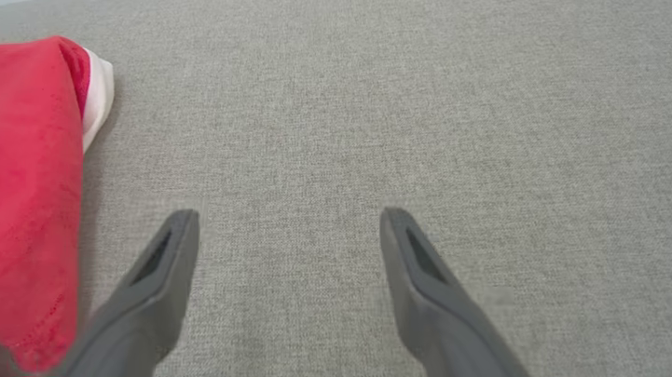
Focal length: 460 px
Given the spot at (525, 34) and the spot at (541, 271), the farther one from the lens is the spot at (525, 34).
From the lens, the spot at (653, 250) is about 17 cm away.
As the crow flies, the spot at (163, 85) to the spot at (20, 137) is 9 cm.
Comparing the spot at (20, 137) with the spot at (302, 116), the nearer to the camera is the spot at (20, 137).
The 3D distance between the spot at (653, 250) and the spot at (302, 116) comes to 15 cm.
